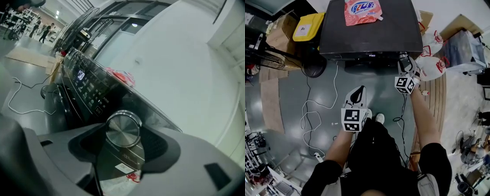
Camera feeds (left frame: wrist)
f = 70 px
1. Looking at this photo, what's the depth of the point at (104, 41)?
144.3 centimetres
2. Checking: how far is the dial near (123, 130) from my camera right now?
10.0 centimetres
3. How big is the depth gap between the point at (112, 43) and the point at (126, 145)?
131.5 centimetres
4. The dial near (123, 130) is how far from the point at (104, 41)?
217.0 centimetres
